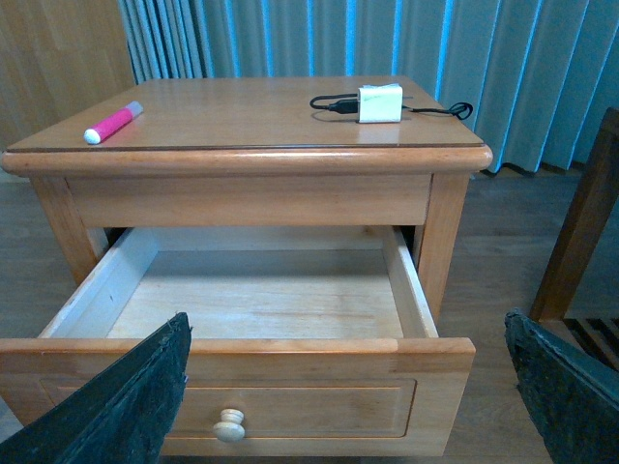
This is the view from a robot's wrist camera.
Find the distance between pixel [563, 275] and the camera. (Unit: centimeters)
About 73.6 centimetres.
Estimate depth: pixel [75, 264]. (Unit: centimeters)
About 45.3 centimetres.
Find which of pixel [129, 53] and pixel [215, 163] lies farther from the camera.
Pixel [129, 53].
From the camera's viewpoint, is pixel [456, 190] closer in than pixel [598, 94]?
Yes.
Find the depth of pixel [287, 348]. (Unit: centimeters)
About 27.8 centimetres.
